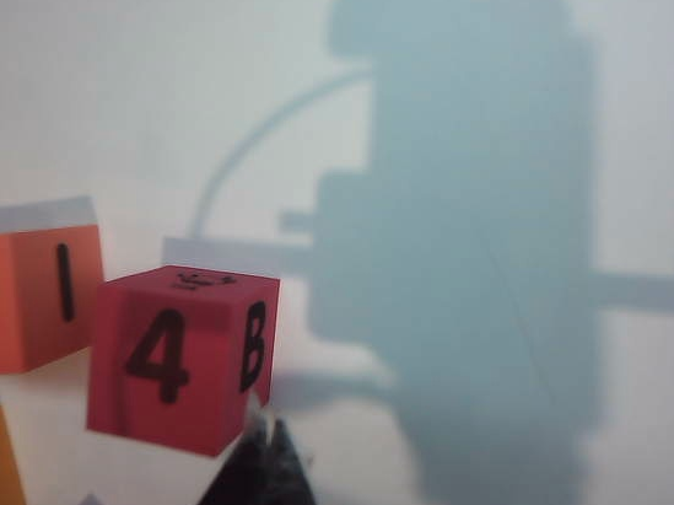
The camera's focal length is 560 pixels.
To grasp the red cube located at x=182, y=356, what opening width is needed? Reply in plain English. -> roughly 6.8 centimeters
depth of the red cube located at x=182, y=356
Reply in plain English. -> 18.1 centimeters, roughly.
